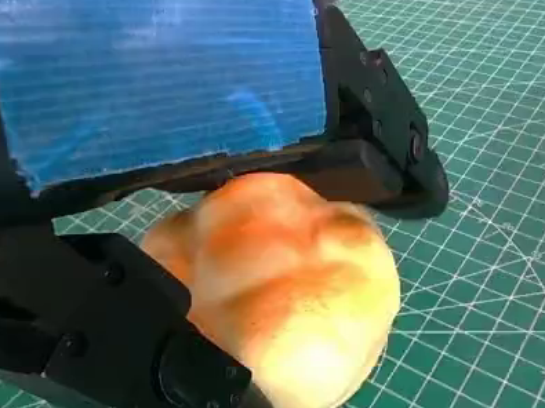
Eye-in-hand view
the roll at x=286, y=290 observed depth: 12.9 cm
which nearer the surface at x=148, y=357 vs the surface at x=220, y=330: the surface at x=148, y=357
depth to the surface at x=436, y=397: 14.4 cm
